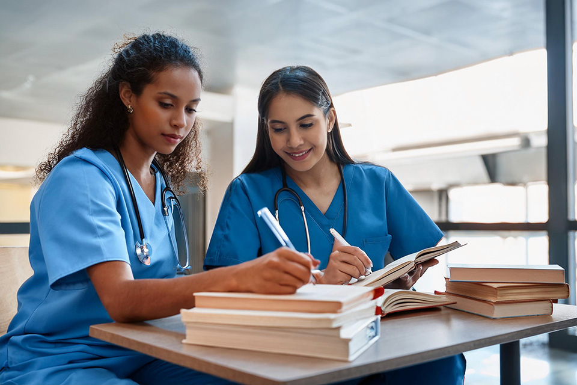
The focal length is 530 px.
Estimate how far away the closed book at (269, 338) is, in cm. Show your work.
Edges: (183, 342), (380, 333)
True span: about 25.1 cm
Apparent span = sqrt((380 - 183)^2 + (342 - 333)^2) = 197 px
Depth = focal length * true span / apparent span = 530 * 25.1 / 197 = 67.5 cm
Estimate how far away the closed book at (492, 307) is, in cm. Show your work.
Edges: (446, 305), (552, 313)
True span: about 20.8 cm
Apparent span = sqrt((552 - 446)^2 + (313 - 305)^2) = 106 px
Depth = focal length * true span / apparent span = 530 * 20.8 / 106 = 104.0 cm
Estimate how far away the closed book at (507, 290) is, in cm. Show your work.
Edges: (446, 289), (569, 294)
True span: about 24.1 cm
Apparent span = sqrt((569 - 446)^2 + (294 - 289)^2) = 123 px
Depth = focal length * true span / apparent span = 530 * 24.1 / 123 = 103.8 cm
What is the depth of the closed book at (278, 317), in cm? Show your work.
Edges: (182, 321), (374, 313)
True span: about 24.8 cm
Apparent span = sqrt((374 - 182)^2 + (321 - 313)^2) = 192 px
Depth = focal length * true span / apparent span = 530 * 24.8 / 192 = 68.5 cm
